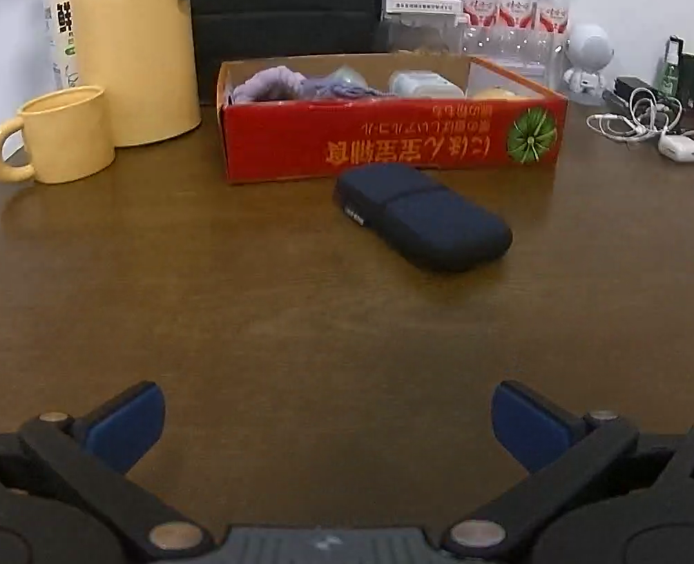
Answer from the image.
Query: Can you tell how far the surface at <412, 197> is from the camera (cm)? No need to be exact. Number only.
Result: 35
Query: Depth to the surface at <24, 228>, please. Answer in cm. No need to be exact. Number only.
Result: 37
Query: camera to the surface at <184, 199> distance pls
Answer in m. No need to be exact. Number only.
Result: 0.41
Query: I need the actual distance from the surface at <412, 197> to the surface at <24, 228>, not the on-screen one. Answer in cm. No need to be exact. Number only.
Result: 31
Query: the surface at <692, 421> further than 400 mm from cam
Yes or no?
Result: No
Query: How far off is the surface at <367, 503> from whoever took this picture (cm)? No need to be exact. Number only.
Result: 19
